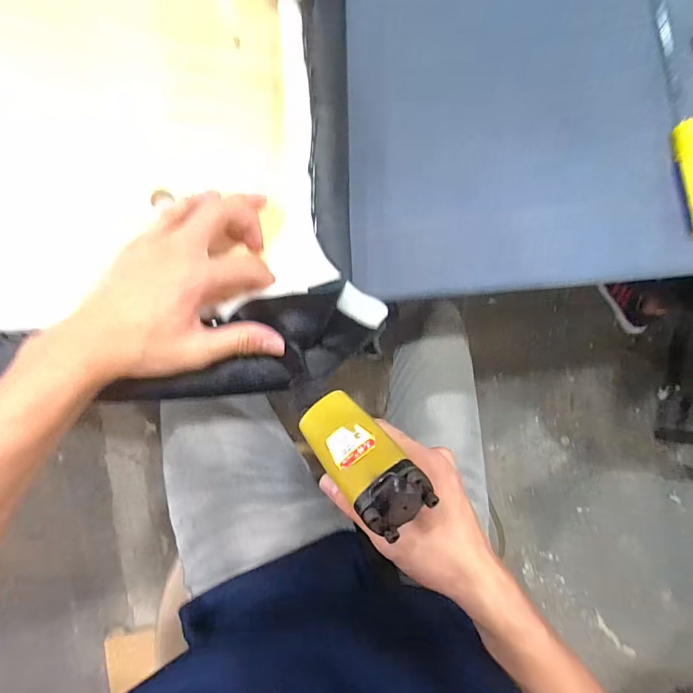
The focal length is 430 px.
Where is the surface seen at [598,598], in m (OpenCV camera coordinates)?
(0.747, 0.753, 1.220)

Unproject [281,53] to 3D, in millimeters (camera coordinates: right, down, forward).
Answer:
(-54, -239, 369)

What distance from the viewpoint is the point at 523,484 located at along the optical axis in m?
1.246

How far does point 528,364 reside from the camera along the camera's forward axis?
50.15 inches

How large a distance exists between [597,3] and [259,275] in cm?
48.6

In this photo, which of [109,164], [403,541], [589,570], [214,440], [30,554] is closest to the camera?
[403,541]

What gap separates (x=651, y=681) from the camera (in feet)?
3.831

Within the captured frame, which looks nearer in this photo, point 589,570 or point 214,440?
point 214,440

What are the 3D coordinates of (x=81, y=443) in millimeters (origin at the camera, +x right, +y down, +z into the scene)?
(-666, 247, 1045)

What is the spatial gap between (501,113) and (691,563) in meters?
1.518

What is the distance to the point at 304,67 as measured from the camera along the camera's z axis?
1.224 feet

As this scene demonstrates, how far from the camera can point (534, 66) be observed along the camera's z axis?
474mm

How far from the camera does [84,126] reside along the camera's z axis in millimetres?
360

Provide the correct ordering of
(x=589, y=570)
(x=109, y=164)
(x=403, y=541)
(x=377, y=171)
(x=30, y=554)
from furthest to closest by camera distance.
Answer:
(x=589, y=570), (x=30, y=554), (x=377, y=171), (x=109, y=164), (x=403, y=541)

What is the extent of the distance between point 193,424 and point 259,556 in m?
0.171

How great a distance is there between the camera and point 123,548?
40.74 inches

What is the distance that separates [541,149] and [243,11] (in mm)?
315

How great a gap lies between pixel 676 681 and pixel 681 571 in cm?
30.1

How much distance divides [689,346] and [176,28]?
156.0 cm

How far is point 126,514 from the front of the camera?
1.043 meters

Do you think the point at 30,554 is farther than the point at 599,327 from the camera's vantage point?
No

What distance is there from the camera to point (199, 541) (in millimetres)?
443
